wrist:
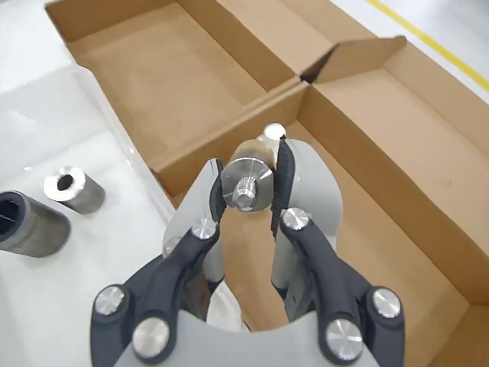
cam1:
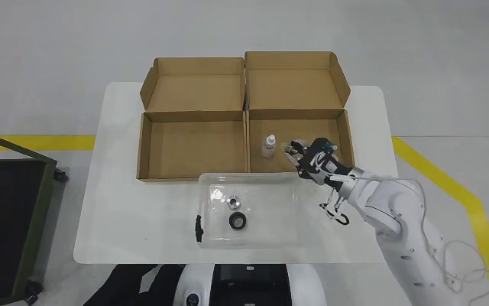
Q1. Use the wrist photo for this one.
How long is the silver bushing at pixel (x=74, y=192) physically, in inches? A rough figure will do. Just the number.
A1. 2

